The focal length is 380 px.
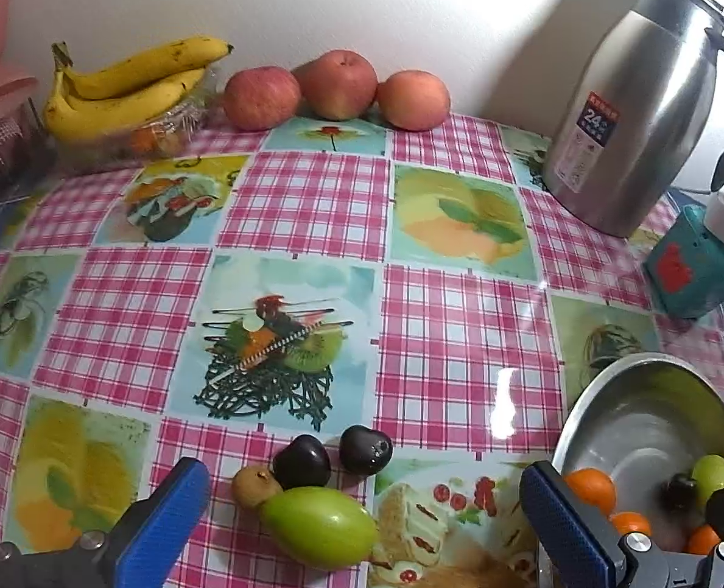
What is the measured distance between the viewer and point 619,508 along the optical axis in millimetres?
165

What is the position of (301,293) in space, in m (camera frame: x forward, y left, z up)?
(0.237, 0.039, 0.001)

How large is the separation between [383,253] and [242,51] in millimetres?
303

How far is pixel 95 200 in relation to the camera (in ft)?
0.926

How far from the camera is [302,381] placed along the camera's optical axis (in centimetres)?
20.3

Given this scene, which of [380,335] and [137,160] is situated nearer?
[380,335]

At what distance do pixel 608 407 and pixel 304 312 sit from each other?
0.670ft

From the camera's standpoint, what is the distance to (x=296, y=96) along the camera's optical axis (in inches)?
13.12

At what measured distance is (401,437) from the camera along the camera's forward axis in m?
0.189

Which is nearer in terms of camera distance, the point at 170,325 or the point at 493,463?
the point at 493,463

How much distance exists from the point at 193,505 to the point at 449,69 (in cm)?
43.7

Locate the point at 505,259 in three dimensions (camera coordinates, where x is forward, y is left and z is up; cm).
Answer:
(26.6, -10.7, 2.9)

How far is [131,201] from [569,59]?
1.538ft

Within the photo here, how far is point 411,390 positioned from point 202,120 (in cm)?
33.5

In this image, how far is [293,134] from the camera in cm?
34.5

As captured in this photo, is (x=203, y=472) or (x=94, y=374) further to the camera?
(x=94, y=374)

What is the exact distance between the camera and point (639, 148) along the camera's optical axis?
9.19 inches

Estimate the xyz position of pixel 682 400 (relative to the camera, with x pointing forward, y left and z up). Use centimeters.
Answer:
(19.4, -24.0, -6.7)

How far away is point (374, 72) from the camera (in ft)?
1.122

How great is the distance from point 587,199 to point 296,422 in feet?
1.012

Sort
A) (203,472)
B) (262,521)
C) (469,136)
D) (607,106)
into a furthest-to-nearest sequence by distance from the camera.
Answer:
(469,136) > (607,106) > (262,521) > (203,472)

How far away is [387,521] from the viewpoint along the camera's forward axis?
163mm

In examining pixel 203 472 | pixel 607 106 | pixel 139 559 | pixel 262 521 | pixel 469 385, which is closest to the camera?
pixel 139 559
